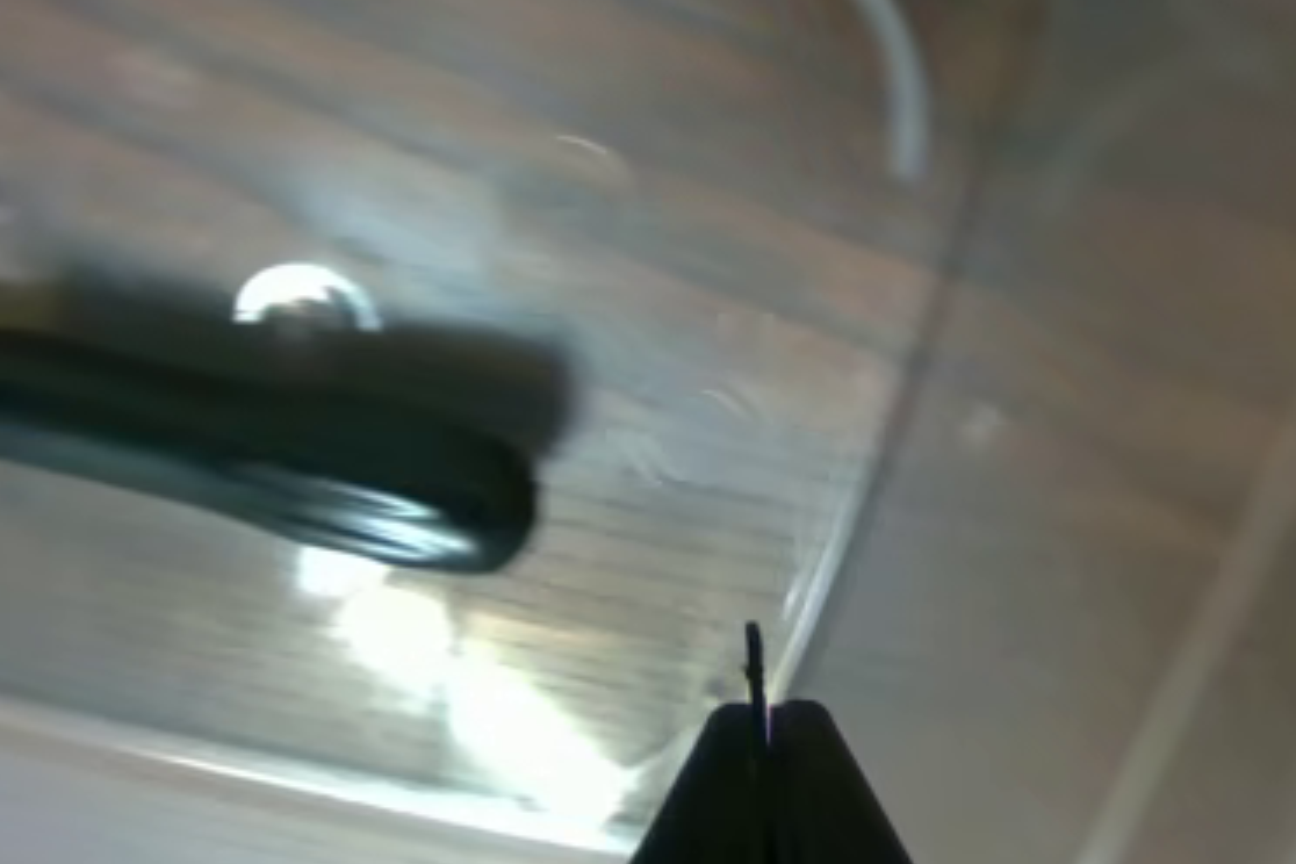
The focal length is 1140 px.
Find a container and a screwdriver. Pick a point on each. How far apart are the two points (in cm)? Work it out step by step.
Container: at (1019, 158), depth ≈ 15.8 cm
Screwdriver: at (350, 472), depth ≈ 16.0 cm
Gap in the image plane ≈ 10.4 cm
Depth gap = 16.0 - 15.8 = 0.2 cm
Distance = √(gap in the image plane² + depth gap²) = √(10.4² + 0.2²) = 10.4 cm
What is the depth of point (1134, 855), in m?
0.202
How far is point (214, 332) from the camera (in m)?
0.163
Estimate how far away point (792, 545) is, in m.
0.178
